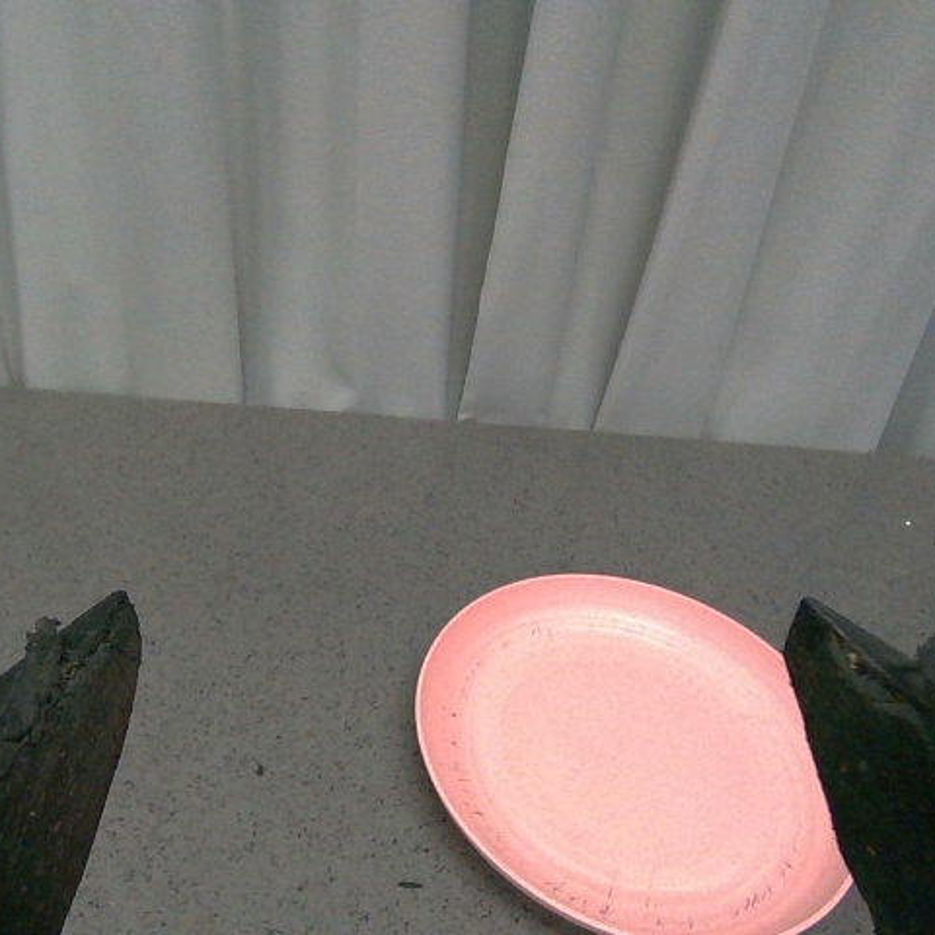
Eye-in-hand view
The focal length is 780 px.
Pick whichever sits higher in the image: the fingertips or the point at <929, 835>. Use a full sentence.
In the image, the fingertips appear higher than the point at <929, 835>.
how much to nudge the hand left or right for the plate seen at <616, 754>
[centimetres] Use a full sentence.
Lining my fingers up with the plate seen at <616, 754> takes a sideways move of 11.4 cm right.
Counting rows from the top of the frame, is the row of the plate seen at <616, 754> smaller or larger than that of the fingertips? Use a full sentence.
The row number is larger for the plate seen at <616, 754>.
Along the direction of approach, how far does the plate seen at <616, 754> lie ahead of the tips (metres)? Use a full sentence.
The remaining forward travel before the fingers are even with the plate seen at <616, 754> is 0.206 m.
